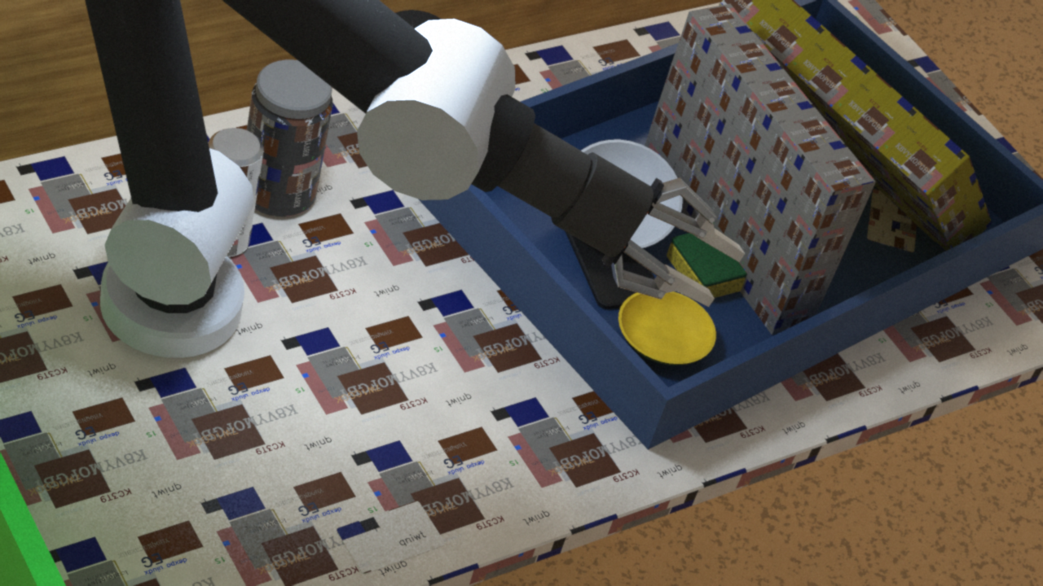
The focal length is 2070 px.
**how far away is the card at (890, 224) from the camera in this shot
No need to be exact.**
About 2.3 metres.

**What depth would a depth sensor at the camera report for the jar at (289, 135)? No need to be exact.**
About 2.0 metres.

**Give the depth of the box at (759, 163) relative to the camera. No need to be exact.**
About 2.1 metres.

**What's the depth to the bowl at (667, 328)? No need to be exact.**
About 2.1 metres.

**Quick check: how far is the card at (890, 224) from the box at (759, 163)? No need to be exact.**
About 0.3 metres.

